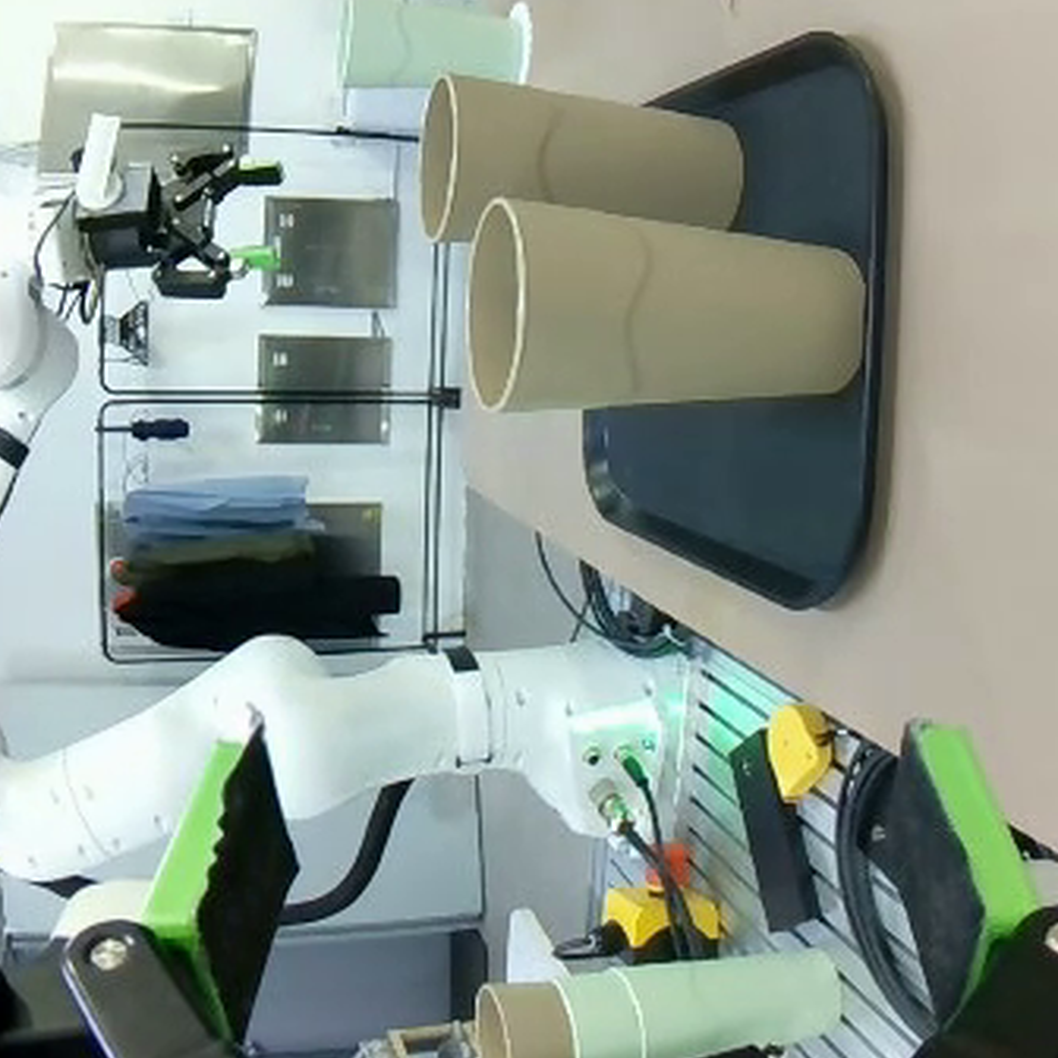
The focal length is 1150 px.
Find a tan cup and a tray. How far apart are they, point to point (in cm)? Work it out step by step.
Tan cup: pixel (499, 140), depth ≈ 55.2 cm
Tray: pixel (757, 489), depth ≈ 57.4 cm
Difference in the image plane ≈ 21.6 cm
Depth difference = 57.4 - 55.2 = 2.2 cm
Straight-line distance = sqrt(difference in the image plane^2 + depth difference^2) = sqrt(21.6^2 + 2.2^2) = 21.7 cm
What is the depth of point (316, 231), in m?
4.32
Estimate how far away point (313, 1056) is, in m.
4.66
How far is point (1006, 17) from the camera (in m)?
0.38
